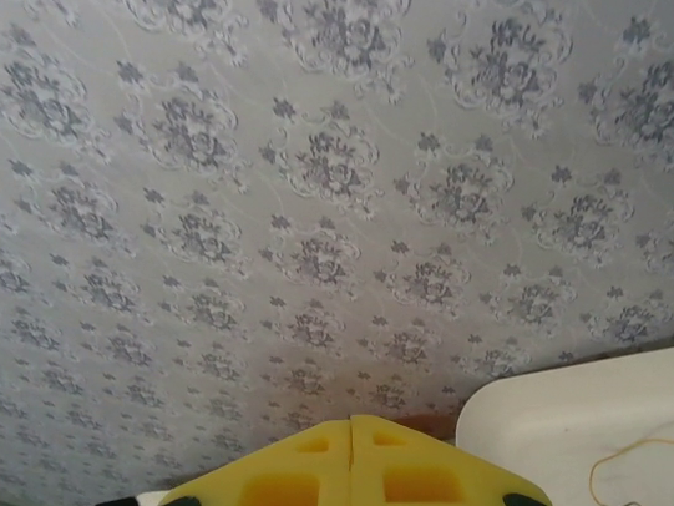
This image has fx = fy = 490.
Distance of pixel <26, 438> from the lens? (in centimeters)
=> Estimated at 62.9 centimeters.
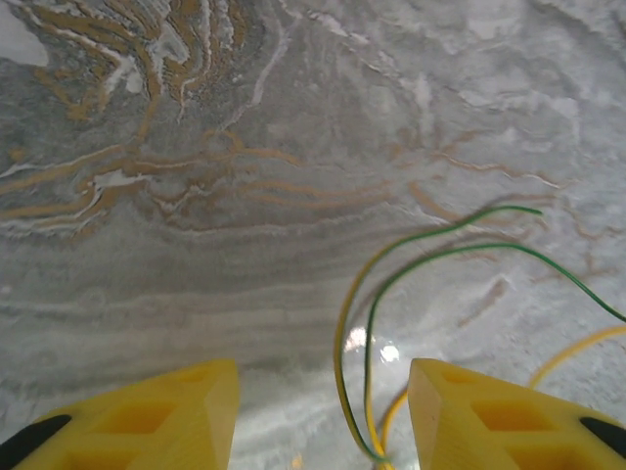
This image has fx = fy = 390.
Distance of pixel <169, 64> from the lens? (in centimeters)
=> Estimated at 8.6 centimeters.
